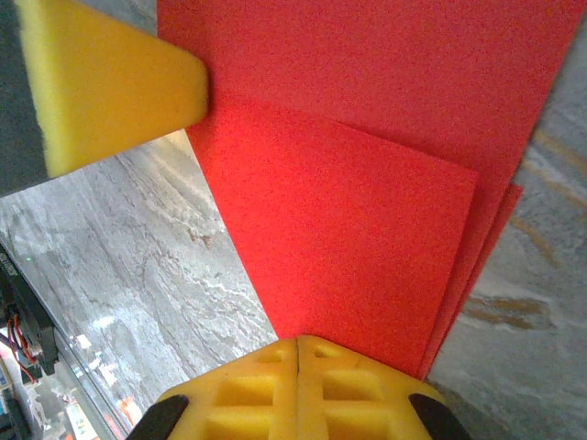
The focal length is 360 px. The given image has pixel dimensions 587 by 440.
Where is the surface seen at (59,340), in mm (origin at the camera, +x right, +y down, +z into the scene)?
(-203, 104, 306)

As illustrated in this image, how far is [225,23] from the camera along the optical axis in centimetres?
8.3

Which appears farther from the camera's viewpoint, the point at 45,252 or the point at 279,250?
the point at 45,252

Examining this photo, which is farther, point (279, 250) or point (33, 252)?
point (33, 252)

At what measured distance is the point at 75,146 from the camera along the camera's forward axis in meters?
0.07

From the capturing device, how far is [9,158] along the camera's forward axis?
0.07 m

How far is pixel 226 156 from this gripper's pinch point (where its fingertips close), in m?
0.06

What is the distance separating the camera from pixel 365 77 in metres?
0.06

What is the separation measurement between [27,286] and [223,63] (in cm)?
35.3

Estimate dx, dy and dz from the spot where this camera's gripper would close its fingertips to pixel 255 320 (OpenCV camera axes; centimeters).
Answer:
(-1.3, -0.6, 1.3)

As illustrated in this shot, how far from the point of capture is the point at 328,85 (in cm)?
6.9

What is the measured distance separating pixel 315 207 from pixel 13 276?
384mm

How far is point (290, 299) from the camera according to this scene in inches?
3.59

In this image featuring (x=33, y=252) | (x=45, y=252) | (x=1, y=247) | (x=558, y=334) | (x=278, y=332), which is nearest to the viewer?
(x=558, y=334)

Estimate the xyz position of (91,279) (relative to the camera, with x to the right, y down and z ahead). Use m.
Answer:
(-0.115, 0.033, 0.201)

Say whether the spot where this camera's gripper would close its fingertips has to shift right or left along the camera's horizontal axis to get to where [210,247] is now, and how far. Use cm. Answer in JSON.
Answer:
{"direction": "left", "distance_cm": 2.7}

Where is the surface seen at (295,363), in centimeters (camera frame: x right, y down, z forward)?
(0.0, 3.1, 7.6)

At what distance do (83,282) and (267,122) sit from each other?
0.615 feet

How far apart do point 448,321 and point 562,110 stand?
0.04 metres

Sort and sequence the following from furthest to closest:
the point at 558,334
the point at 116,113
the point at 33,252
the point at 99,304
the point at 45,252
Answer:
the point at 33,252, the point at 45,252, the point at 99,304, the point at 116,113, the point at 558,334

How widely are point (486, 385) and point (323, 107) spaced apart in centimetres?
6.0

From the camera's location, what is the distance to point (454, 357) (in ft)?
0.22

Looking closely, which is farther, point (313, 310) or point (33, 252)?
point (33, 252)

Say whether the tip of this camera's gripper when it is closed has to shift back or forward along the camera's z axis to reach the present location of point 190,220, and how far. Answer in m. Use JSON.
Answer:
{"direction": "forward", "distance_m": 0.023}

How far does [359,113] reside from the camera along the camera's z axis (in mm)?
66

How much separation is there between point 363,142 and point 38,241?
285 mm

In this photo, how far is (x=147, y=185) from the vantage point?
130 millimetres
